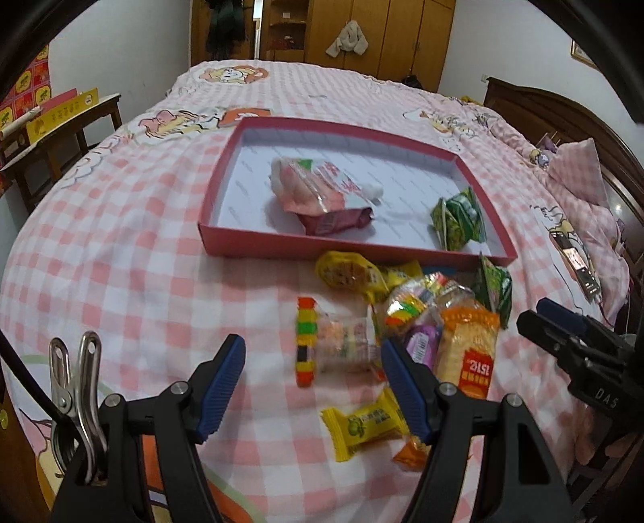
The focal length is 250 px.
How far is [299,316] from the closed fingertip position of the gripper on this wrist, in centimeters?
2.0

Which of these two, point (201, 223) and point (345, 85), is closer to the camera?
point (201, 223)

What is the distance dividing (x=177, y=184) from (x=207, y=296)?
123 mm

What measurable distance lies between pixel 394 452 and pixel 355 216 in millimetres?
162

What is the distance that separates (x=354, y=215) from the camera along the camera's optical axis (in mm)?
172

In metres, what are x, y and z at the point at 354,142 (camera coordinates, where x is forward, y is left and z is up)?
(0.259, -0.052, 0.158)

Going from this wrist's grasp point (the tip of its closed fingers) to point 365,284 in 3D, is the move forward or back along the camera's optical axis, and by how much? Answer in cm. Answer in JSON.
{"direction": "forward", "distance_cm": 2.9}

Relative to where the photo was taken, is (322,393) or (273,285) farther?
(273,285)

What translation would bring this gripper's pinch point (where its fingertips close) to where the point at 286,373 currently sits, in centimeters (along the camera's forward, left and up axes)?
(0.3, 1.4, -2.2)

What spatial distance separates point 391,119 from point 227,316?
0.627 m

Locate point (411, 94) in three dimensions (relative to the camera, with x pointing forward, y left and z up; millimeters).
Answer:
(852, -471, 846)

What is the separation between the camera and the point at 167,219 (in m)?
0.177

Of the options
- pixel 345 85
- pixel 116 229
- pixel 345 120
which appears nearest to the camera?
pixel 116 229

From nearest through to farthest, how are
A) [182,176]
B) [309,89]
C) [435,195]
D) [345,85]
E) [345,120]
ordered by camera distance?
[182,176]
[435,195]
[345,120]
[309,89]
[345,85]

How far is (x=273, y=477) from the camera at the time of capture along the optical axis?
0.325 ft

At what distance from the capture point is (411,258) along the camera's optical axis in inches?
6.56

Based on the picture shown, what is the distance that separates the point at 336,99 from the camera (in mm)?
580

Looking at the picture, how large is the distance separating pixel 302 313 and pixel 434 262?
0.355 ft

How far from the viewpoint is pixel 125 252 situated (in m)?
0.150

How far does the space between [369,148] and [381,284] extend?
193mm

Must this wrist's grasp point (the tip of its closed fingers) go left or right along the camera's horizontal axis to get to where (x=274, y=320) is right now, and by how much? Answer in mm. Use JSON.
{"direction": "left", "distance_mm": 23}

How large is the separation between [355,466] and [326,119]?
482 mm

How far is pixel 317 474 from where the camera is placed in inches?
4.01

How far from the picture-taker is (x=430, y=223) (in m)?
0.218

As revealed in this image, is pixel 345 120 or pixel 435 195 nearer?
pixel 435 195

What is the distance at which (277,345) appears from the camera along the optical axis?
0.468 feet

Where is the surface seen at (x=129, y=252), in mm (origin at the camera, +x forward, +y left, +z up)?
(151, 140, 17)
